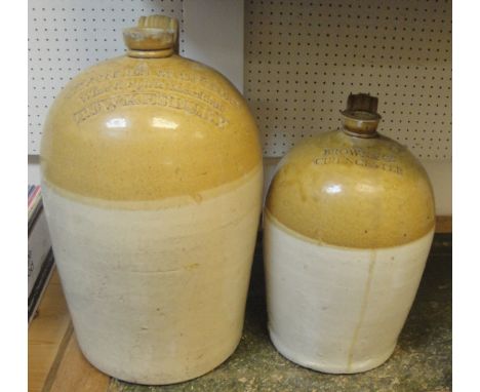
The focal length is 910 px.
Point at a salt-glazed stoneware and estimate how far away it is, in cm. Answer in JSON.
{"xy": [152, 209], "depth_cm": 113.9}
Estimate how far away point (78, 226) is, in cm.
116.6
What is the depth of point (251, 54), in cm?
145.7
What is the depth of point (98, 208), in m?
1.144
